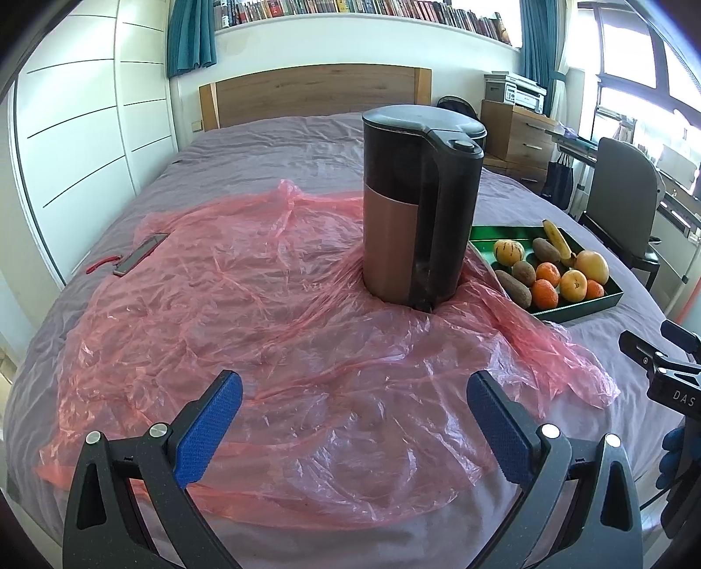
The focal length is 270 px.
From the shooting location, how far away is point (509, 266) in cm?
36.6

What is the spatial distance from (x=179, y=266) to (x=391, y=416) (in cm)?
40.7

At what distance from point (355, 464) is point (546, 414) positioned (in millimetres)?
187

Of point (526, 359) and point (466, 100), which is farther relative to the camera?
point (466, 100)

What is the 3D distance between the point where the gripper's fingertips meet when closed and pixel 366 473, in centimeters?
11.9

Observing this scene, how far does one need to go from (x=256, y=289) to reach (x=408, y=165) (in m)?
0.241

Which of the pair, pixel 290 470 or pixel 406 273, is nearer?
pixel 290 470

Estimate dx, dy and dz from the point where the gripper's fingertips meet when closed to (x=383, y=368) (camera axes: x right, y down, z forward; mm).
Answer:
(31, 35, 119)

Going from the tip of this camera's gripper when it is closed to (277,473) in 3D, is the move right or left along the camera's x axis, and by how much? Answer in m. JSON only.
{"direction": "left", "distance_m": 0.059}

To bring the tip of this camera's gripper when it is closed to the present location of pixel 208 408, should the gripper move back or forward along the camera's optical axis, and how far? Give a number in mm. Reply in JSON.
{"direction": "back", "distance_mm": 50}

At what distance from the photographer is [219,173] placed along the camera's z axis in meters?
0.809

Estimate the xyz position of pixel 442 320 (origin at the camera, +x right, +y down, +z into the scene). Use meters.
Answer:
(0.101, 0.027, 0.285)

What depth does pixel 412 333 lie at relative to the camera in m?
0.282

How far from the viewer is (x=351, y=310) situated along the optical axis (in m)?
0.320

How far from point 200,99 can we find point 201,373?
186.2cm

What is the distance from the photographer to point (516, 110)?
1172 mm

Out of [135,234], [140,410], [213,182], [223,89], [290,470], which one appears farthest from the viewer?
[223,89]

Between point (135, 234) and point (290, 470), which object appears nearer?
point (290, 470)

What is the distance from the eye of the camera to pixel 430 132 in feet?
0.566

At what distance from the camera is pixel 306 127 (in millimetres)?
1193

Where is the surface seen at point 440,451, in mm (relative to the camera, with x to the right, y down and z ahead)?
(74, 129, 189)

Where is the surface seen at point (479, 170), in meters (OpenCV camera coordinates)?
(0.088, -0.087, 0.156)

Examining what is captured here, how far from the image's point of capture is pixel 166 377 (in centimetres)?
24.6

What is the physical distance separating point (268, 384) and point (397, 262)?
0.628 feet

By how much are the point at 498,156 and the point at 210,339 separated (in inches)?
76.69

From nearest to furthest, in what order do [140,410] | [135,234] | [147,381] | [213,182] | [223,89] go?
[140,410], [147,381], [135,234], [213,182], [223,89]

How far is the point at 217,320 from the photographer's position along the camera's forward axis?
30.0cm
